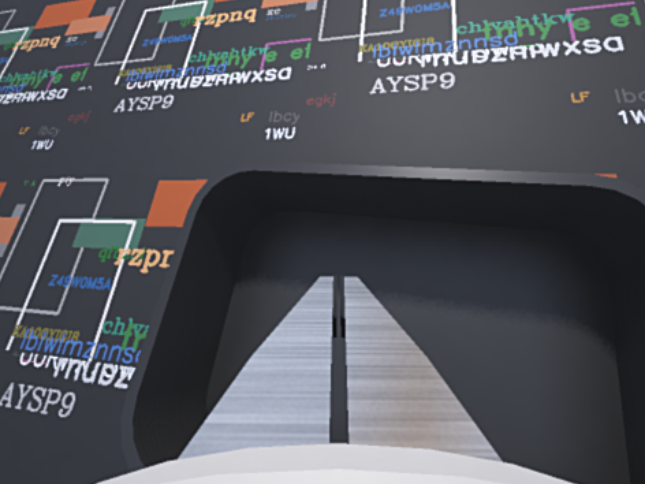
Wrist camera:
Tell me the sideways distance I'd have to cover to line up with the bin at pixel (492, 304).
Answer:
11 cm right.
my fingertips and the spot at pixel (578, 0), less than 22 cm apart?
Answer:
No.
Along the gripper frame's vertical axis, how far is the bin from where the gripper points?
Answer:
11 cm down.
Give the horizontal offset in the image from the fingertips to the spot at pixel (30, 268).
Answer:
31 cm left.
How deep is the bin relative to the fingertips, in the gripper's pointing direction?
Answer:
Approx. 12 cm.
